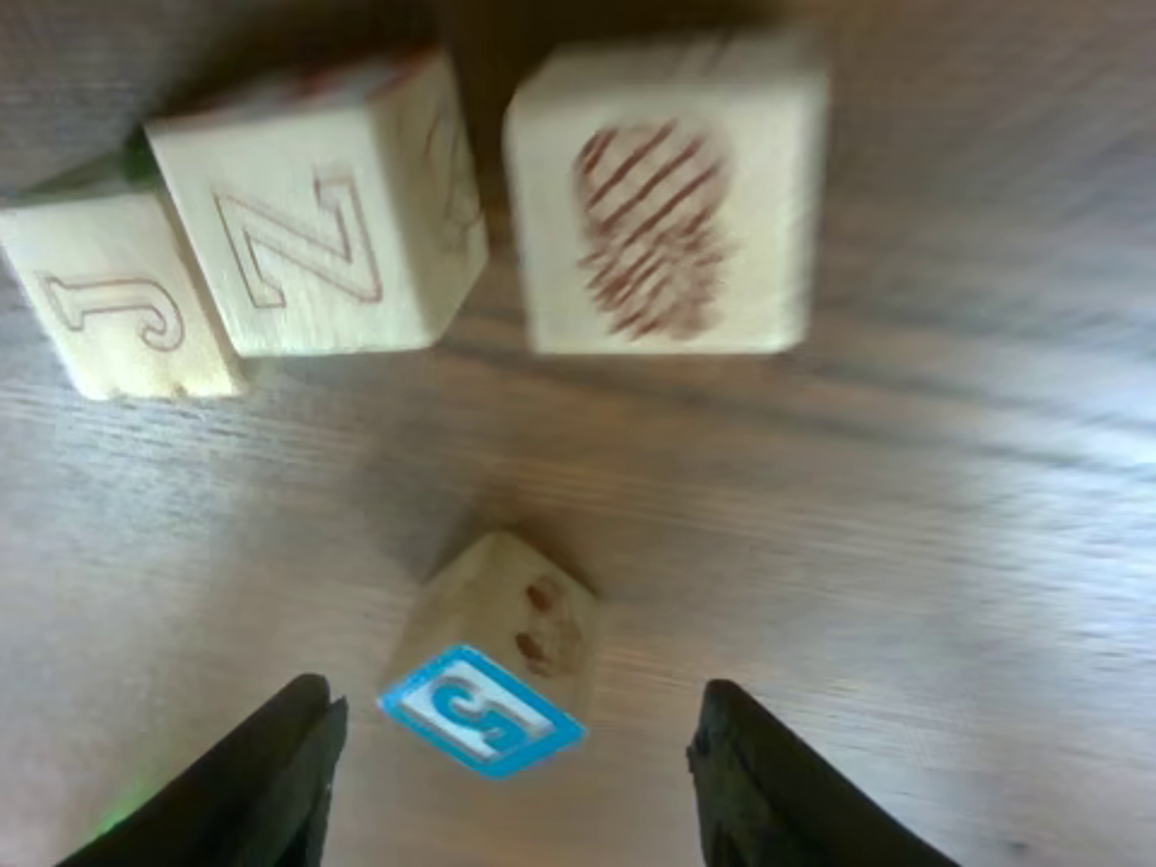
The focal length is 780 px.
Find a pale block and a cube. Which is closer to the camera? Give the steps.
Pale block: pixel (487, 677), depth ≈ 13.4 cm
Cube: pixel (321, 169), depth ≈ 8.5 cm
Depths: 8.5 < 13.4
Answer: cube
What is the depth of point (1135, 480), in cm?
11.9
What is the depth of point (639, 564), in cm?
15.2
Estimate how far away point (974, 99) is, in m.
0.095
